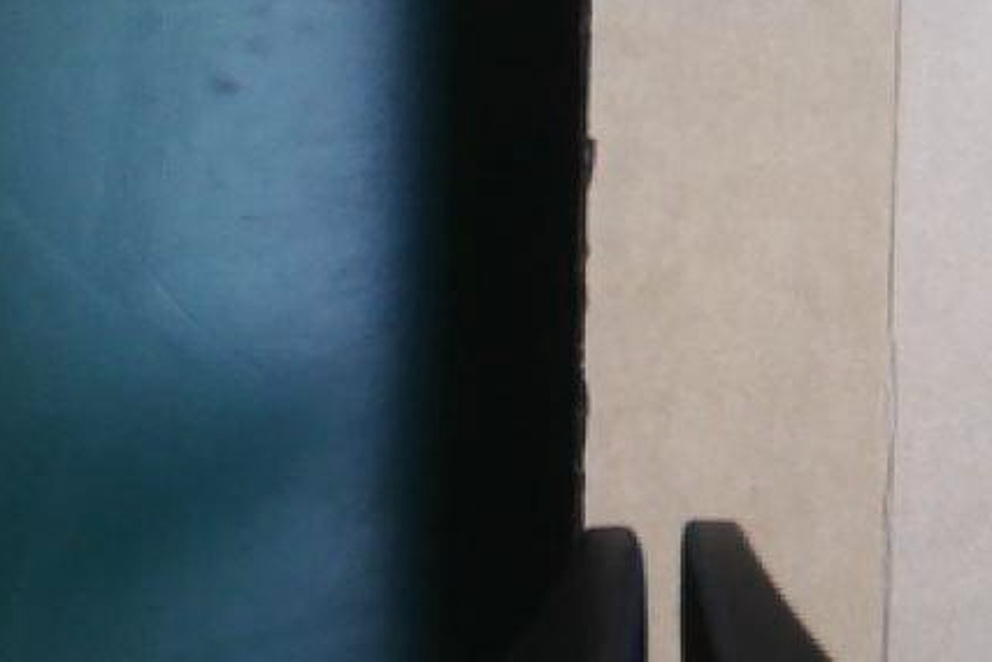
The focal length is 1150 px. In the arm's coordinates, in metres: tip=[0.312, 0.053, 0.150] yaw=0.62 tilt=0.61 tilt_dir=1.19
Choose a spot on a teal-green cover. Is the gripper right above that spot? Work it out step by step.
Teal-green cover: pixel (177, 272)
Going straight down, the gripper lands at: (413, 487)
Gap right in the image ≈ -0.035 m
Gap up in the image ≈ 0.037 m
Image right, in the arm's axes = (cos(yaw), sin(yaw)) = (cos(0.62), sin(0.62)) = (0.814, 0.581)
Image up, in the arm's axes = (-sin(yaw), cos(yaw)) = (-0.581, 0.814)
Move = gap right × image right + gap up × image up = -0.035 × (0.814, 0.581) + 0.037 × (-0.581, 0.814) = (-0.050, 0.010) m
New position = tip + move = (0.312, 0.053) + (-0.050, 0.010) = (0.262, 0.063) m
Distance to move = √((-0.050)² + 0.010²) = 0.051 m
Lined up (within 0.02 m)? 0.051 ≥ 0.02, so no
